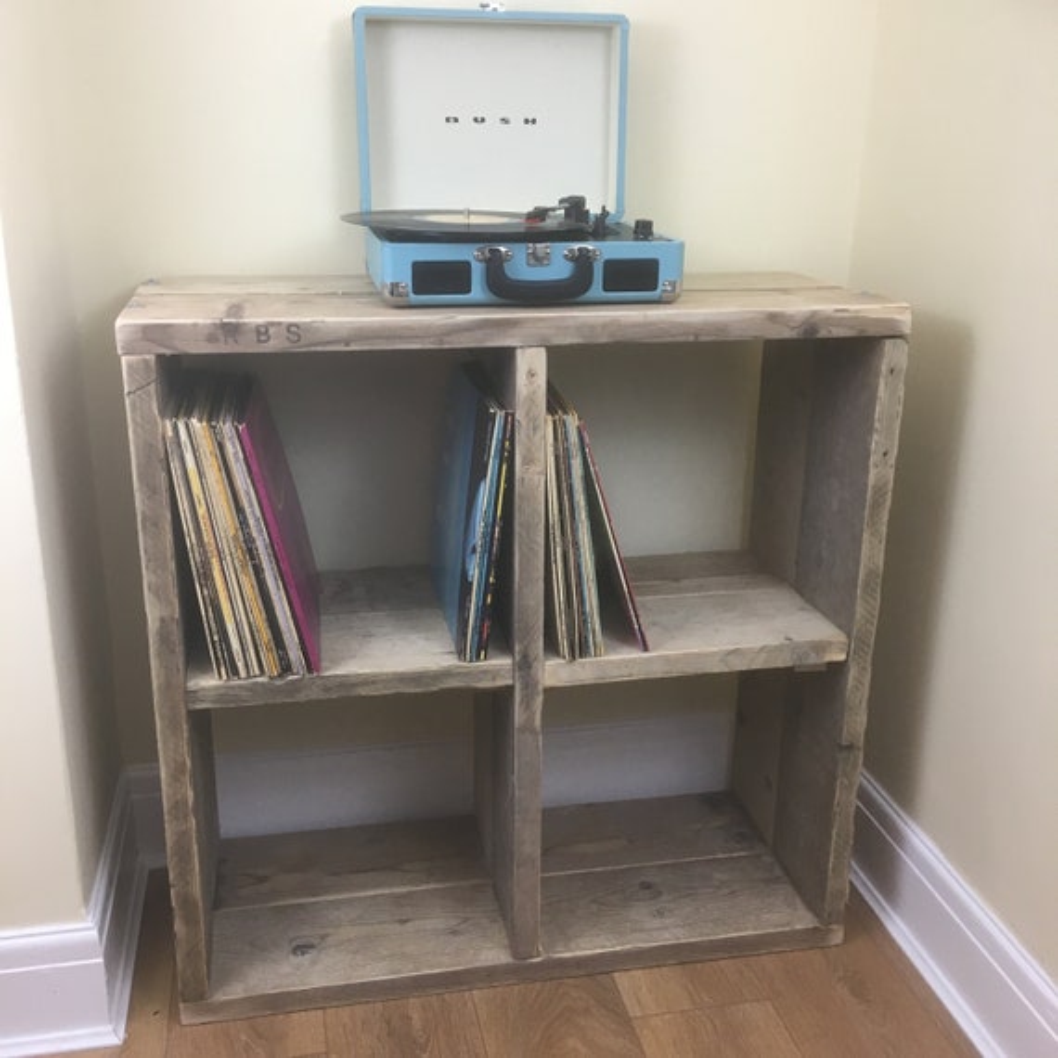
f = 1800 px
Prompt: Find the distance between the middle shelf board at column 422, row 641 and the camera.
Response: The camera is 2.04 m from the middle shelf board at column 422, row 641.

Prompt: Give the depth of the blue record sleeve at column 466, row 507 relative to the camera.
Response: 1.98 m.

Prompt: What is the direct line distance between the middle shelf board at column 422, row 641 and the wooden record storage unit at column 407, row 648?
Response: Around 0.03 m.

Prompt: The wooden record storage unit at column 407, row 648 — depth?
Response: It's 2.02 m away.

